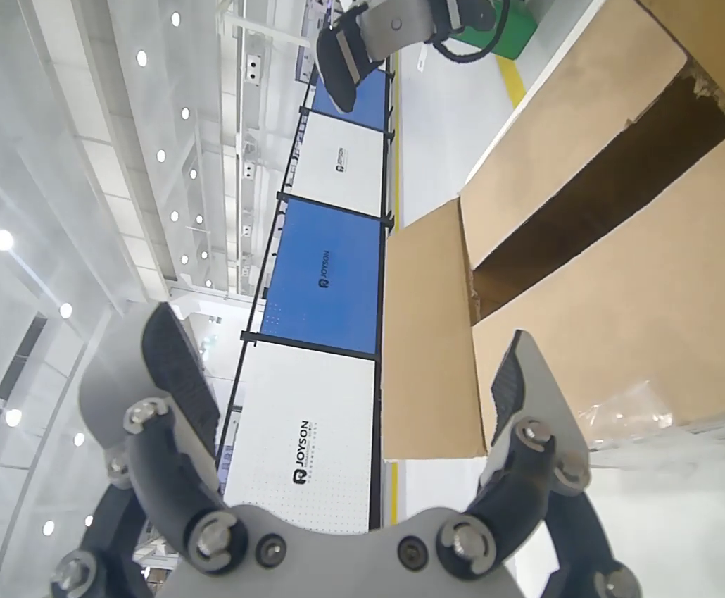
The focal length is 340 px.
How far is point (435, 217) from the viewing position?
1.484 feet

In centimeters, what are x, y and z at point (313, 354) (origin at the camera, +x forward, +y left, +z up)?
(255.4, 37.0, -42.7)

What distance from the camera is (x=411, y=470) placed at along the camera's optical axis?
1.981 m

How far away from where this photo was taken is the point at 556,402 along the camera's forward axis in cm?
9.3

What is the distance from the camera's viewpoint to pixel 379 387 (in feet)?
8.570

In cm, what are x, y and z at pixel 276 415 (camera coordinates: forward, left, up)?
(226.9, 59.0, -80.9)

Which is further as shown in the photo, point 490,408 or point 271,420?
point 271,420

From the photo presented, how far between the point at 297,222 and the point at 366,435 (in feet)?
6.258

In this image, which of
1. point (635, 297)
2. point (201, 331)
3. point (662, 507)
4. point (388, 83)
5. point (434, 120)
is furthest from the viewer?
point (201, 331)

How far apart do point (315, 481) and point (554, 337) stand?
7.503 ft

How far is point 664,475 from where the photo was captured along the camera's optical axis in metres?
0.286

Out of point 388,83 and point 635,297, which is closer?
point 635,297

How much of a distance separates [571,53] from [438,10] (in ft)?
0.396

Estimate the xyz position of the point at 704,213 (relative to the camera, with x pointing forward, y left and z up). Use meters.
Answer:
(0.167, -0.171, 0.043)

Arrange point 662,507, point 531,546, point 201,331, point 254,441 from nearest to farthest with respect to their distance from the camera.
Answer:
point 662,507
point 531,546
point 254,441
point 201,331

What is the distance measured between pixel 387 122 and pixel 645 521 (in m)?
4.390

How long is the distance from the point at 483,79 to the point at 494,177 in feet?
7.266

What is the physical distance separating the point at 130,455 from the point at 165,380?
0.021 meters

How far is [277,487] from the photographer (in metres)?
2.066

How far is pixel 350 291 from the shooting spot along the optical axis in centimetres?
290.6

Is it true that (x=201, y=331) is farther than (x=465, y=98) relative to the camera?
Yes

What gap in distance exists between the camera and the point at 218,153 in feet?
23.938

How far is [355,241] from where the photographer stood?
10.315 feet
